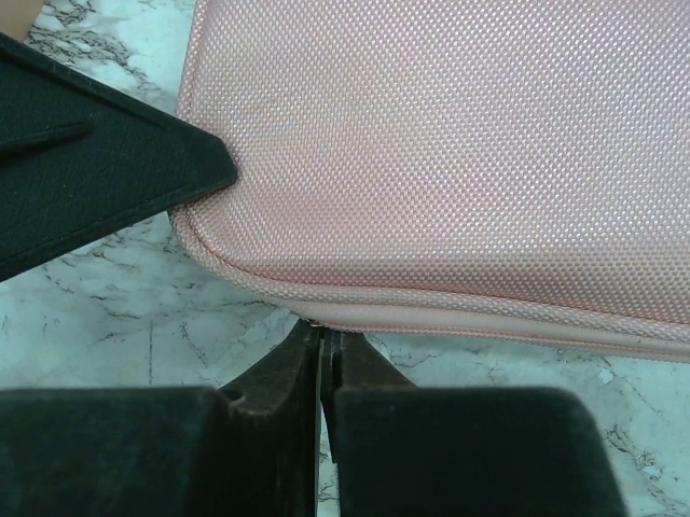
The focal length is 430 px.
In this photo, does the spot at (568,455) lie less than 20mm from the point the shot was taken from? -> no
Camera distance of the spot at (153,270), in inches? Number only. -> 9
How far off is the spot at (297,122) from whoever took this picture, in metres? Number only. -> 0.12
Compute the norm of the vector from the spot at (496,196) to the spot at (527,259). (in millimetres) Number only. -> 17
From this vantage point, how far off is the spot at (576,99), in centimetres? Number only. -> 10
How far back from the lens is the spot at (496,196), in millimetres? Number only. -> 104
